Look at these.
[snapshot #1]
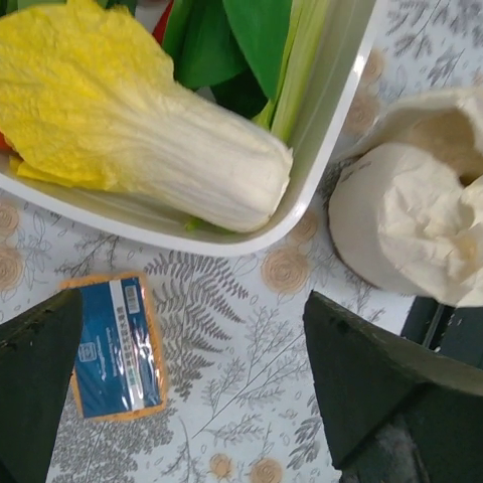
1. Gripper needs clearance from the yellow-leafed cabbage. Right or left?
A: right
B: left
A
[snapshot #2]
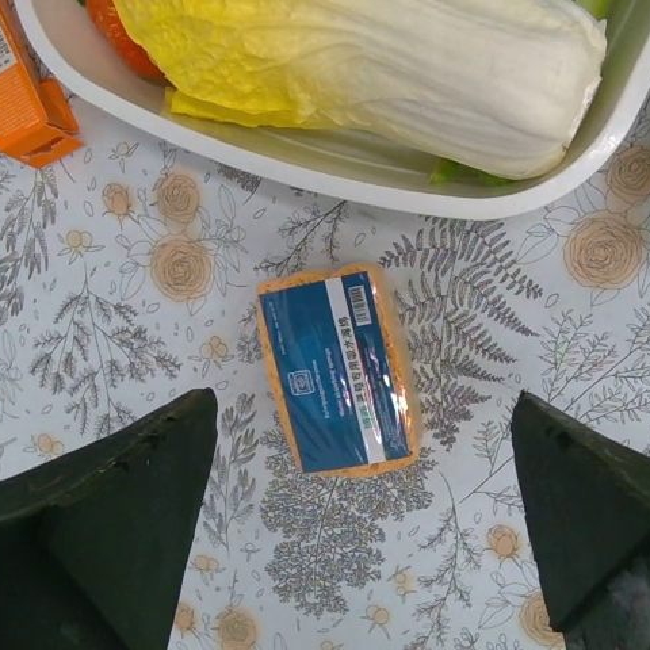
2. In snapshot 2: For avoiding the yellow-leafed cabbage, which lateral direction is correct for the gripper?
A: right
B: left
B
